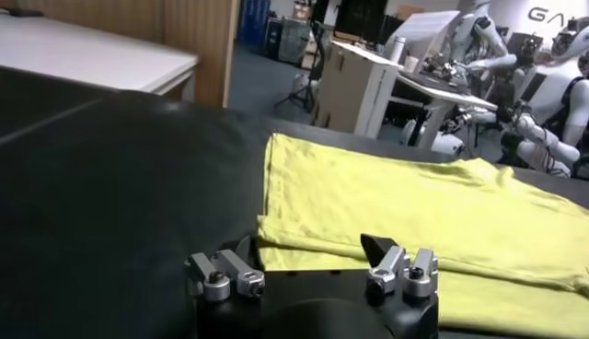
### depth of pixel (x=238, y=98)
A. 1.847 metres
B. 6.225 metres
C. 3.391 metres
C. 3.391 metres

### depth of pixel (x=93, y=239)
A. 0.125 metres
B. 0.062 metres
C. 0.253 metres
C. 0.253 metres

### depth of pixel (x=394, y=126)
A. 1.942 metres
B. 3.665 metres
B. 3.665 metres

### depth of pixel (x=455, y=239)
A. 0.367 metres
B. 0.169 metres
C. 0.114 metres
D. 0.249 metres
A. 0.367 metres

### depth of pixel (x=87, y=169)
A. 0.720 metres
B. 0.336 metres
B. 0.336 metres

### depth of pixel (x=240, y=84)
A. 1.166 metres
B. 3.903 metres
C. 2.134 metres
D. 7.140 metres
B. 3.903 metres

